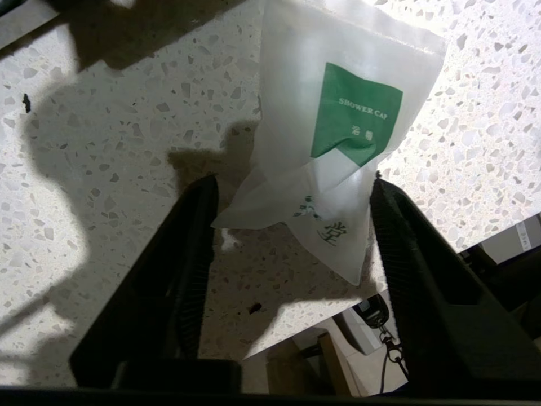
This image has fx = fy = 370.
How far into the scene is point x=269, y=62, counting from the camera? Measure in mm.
115 mm, roughly.
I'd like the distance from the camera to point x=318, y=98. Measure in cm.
11.3 cm.
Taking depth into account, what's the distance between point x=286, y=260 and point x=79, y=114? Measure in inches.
Roughly 3.8 in.
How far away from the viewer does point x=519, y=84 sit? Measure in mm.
Approximately 138 mm.
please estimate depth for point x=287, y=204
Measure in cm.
The depth is 12.3 cm.
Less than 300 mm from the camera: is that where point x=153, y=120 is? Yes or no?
yes
